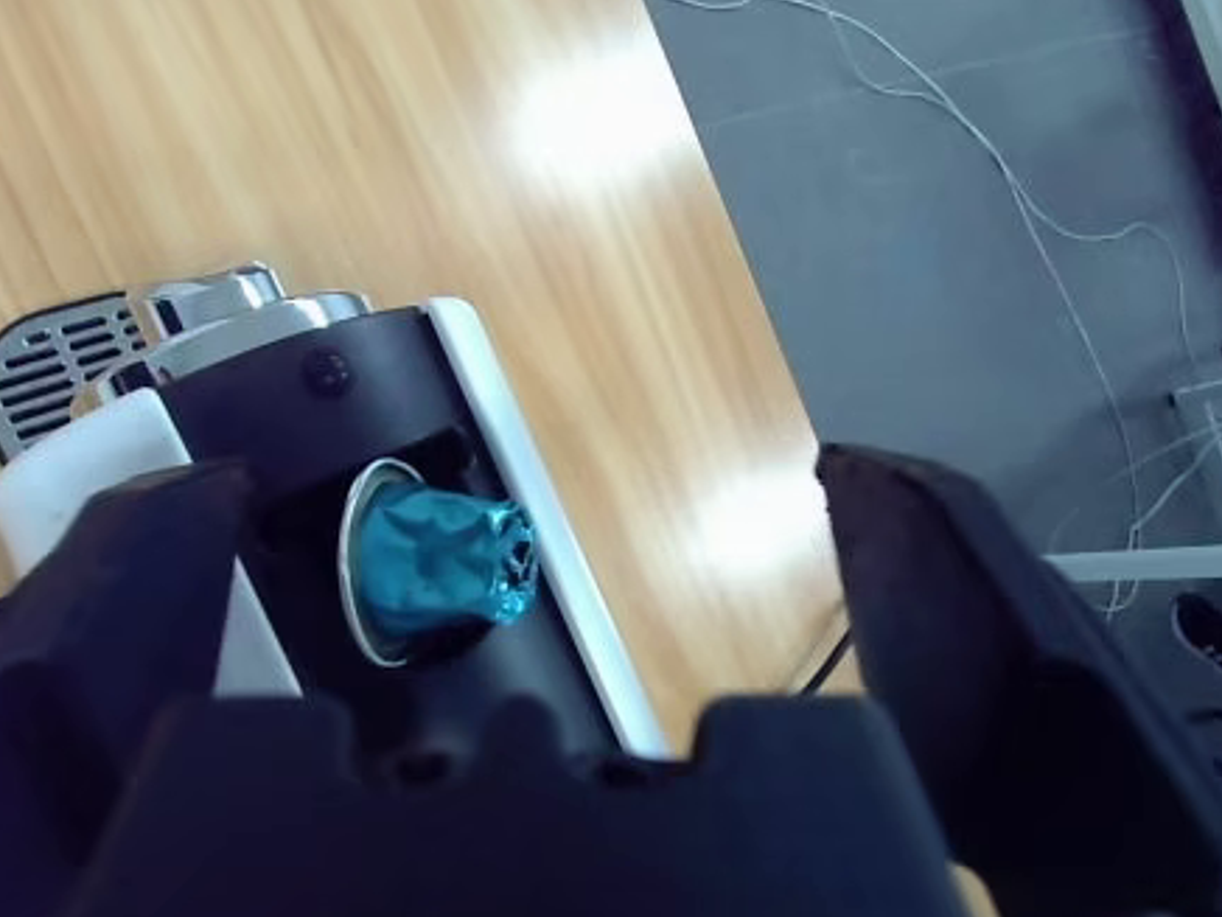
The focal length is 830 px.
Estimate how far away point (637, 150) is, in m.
0.483
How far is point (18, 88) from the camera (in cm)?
32.7
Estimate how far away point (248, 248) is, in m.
0.364
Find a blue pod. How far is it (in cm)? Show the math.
Pixel: (435, 573)
Edges: (336, 573), (534, 534)
Apparent size = √((534 − 336)² + (573 − 534)²) = 202 px
Physical size ≈ 3.4 cm
Distance from the camera = focal length × physical size ÷ apparent size = 830 × 3.4 ÷ 202 = 14.0 cm
